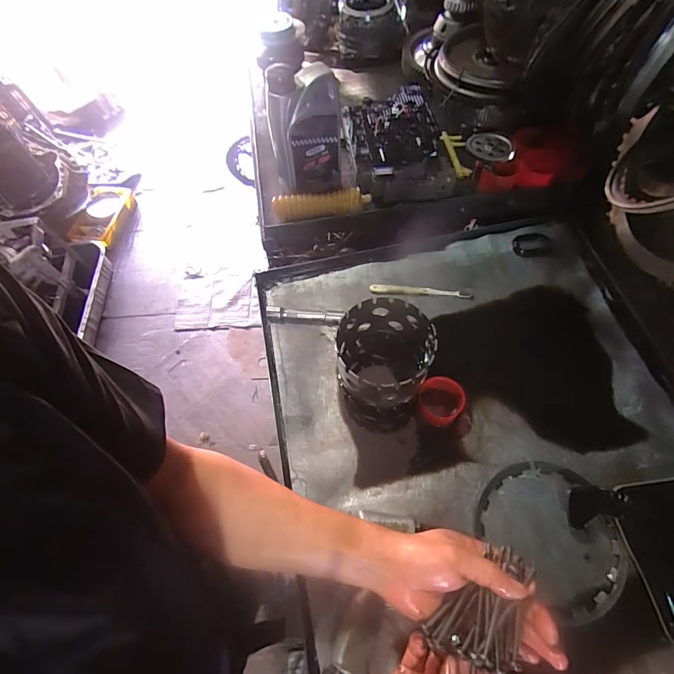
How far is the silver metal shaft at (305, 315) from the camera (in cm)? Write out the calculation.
Edge pixels: (265, 313), (342, 318)
Physical size ~ 13.7 cm
Size in the image = sqrt((342 - 265)**2 + (318 - 313)**2) = 77 px
Focal length ~ 390 px
Distance from the camera = focal length * physical size / size in the image = 390 * 13.7 / 77 = 69.4 cm
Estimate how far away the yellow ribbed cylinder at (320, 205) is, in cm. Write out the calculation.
Edge pixels: (273, 210), (370, 200)
Physical size ~ 18.6 cm
Size in the image = sqrt((370 - 273)**2 + (210 - 200)**2) = 98 px
Distance from the camera = focal length * physical size / size in the image = 390 * 18.6 / 98 = 74.0 cm
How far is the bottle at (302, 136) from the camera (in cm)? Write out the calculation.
Edge pixels: (304, 66), (311, 194)
Physical size ~ 23.4 cm
Size in the image = sqrt((311 - 304)**2 + (194 - 66)**2) = 128 px
Distance from the camera = focal length * physical size / size in the image = 390 * 23.4 / 128 = 71.3 cm
